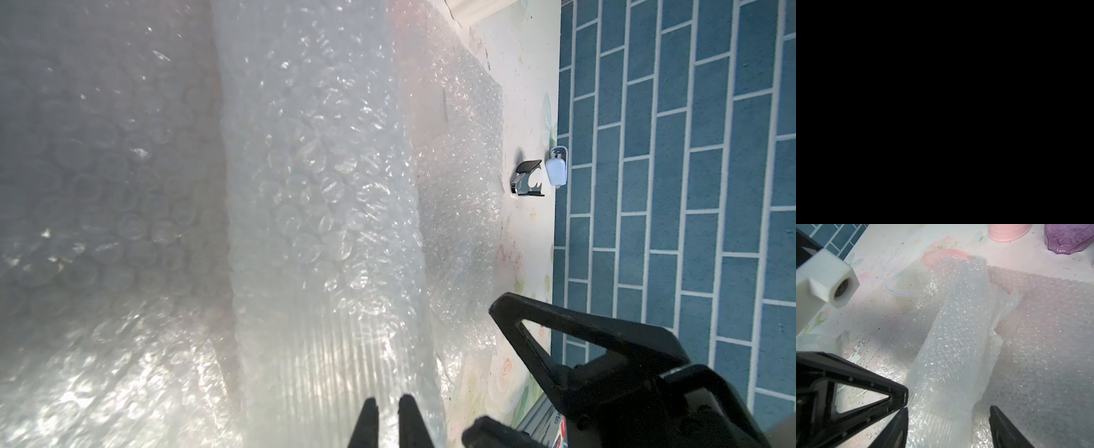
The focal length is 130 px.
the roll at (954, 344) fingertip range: 66 millimetres
